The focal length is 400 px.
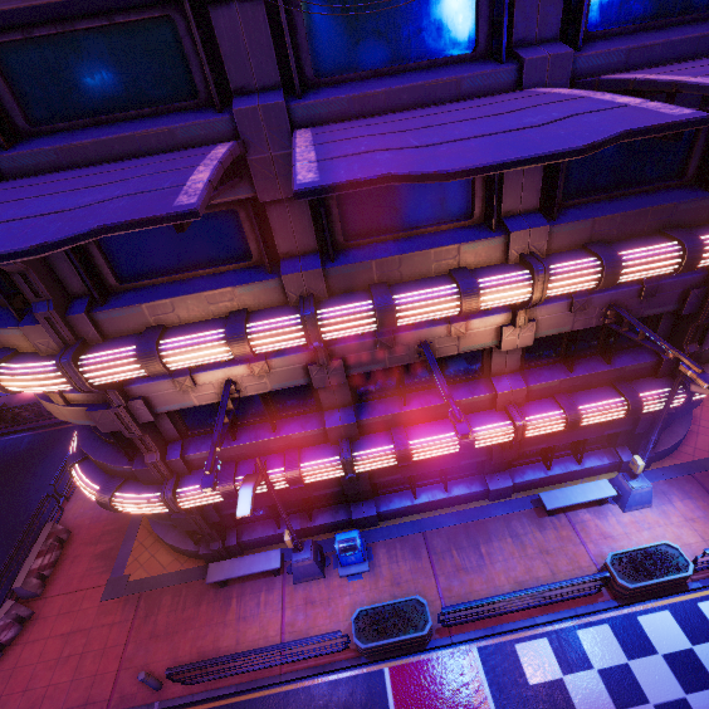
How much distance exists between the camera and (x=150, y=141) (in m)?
7.11

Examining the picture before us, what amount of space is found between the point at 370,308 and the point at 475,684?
10.5m

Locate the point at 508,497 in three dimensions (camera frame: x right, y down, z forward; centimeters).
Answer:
(569, 527, 1448)

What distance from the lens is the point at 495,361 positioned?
11.4 meters

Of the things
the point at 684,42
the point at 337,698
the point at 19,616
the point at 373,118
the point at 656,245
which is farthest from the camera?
the point at 19,616

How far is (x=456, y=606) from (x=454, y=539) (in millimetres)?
2897

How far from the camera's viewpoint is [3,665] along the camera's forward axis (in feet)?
42.4

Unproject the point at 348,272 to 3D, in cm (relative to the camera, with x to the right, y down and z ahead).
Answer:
(-11, -180, 886)

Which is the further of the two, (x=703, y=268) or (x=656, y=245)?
(x=703, y=268)

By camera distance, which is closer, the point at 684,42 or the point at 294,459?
the point at 684,42

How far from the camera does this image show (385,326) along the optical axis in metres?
8.67

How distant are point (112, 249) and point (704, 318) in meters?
14.6

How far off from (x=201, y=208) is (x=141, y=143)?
175 inches

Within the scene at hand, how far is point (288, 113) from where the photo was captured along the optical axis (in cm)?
708

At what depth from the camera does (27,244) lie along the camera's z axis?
3.67 metres

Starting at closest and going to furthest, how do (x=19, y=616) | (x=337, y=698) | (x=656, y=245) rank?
(x=656, y=245) → (x=337, y=698) → (x=19, y=616)

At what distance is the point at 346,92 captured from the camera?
7078mm

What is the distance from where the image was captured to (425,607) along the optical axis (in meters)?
11.5

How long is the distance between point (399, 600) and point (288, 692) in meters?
3.92

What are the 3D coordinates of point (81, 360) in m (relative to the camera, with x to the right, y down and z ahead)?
(-5.65, 0.12, 8.59)

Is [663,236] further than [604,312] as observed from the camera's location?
No

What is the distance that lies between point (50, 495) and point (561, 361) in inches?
798

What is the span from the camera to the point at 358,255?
8.89 meters
